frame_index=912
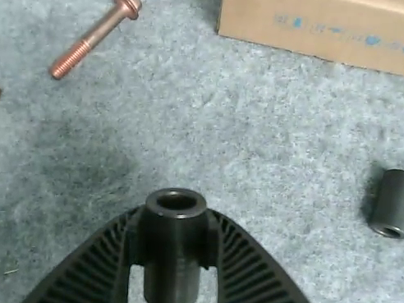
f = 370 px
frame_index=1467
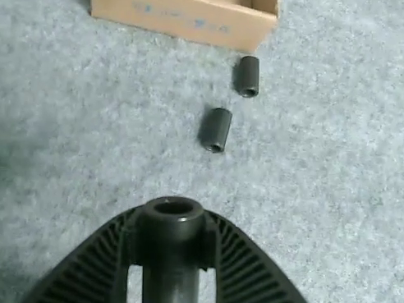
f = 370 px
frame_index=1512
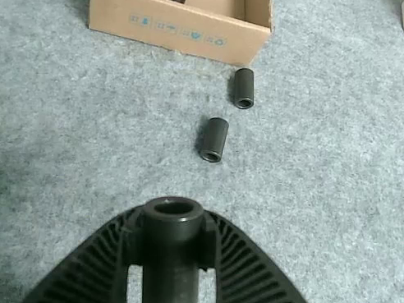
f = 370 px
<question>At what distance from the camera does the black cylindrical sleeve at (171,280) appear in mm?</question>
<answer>Close to 108 mm.</answer>
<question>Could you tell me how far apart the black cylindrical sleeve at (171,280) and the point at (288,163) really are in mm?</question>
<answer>They're about 236 mm apart.</answer>
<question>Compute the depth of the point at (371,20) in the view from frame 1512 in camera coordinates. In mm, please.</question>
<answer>Looks like 453 mm.</answer>
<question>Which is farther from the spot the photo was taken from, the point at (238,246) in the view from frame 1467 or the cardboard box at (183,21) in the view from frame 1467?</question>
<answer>The cardboard box at (183,21) in the view from frame 1467, I'd say.</answer>
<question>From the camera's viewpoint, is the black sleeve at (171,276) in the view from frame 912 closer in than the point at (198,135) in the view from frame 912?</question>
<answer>Yes</answer>
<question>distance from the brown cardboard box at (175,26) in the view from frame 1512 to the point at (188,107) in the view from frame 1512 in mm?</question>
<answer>My estimate is 69 mm.</answer>
